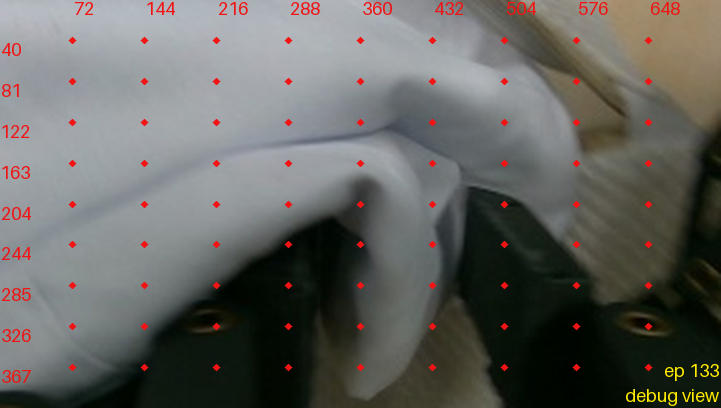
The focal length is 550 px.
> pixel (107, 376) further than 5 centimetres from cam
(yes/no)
Yes.
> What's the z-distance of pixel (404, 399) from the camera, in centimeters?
11.0 centimetres.
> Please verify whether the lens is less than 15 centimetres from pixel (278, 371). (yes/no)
Yes.
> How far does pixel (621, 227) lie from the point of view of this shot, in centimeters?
12.5 centimetres.
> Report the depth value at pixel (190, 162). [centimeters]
8.2 centimetres.
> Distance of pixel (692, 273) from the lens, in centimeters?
8.5 centimetres.
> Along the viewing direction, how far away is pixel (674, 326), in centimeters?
6.8 centimetres.
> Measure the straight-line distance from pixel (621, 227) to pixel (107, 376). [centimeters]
10.9 centimetres.
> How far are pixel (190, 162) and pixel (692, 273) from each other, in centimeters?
7.8 centimetres.
